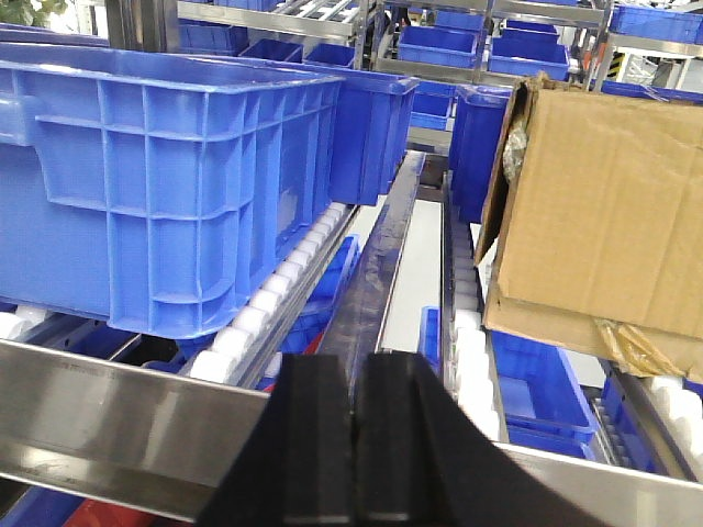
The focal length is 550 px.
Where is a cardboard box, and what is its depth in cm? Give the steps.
Location: (597, 222)
Opposite edges: (582, 352), (627, 98)
Apparent span = sqrt((627 - 582)^2 + (352 - 98)^2) = 258 px
Physical span ≈ 19.5 cm
Distance from the camera = focal length * physical span / apparent span = 550 * 19.5 / 258 = 41.6 cm
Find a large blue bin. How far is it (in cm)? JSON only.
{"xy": [481, 104], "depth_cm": 70.1}
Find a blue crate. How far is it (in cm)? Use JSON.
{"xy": [157, 242], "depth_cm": 34.9}
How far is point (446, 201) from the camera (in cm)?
91.8
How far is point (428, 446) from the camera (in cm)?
8.2
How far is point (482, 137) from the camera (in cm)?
72.6
